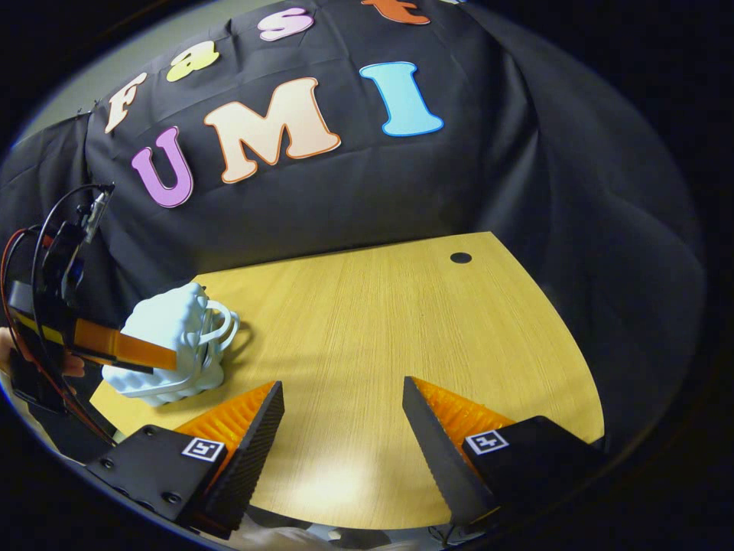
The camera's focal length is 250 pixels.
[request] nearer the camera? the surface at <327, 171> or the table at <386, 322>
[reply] The table at <386, 322>.
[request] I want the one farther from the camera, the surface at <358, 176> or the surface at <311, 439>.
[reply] The surface at <358, 176>.
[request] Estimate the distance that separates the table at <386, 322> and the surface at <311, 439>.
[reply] Approximately 27.6cm.
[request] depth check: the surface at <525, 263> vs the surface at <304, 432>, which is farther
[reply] The surface at <525, 263>.
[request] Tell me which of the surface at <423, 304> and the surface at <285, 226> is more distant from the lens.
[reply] The surface at <285, 226>.
